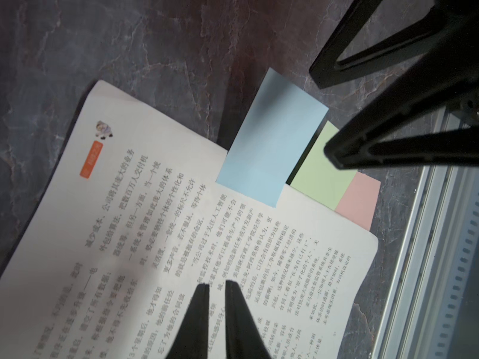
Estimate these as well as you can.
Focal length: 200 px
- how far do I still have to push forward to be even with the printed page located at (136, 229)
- 4.0 cm.
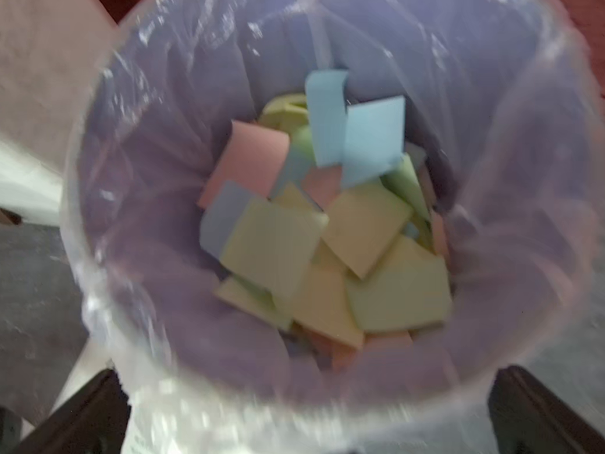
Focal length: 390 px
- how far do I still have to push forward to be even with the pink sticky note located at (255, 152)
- 21.7 cm.
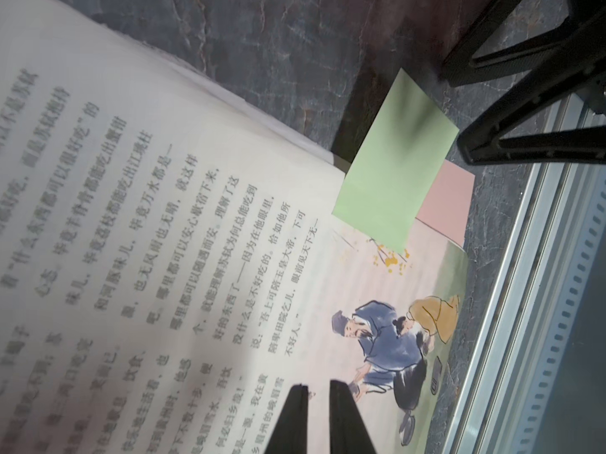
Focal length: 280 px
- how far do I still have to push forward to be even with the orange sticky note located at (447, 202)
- 11.7 cm.
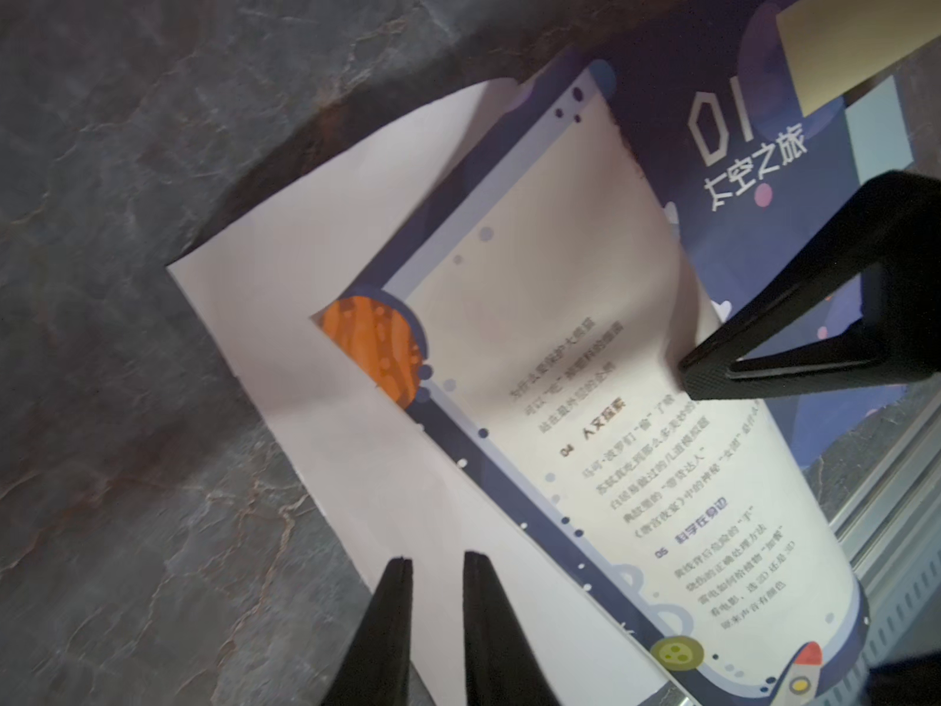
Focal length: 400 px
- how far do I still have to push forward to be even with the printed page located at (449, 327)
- 8.3 cm.
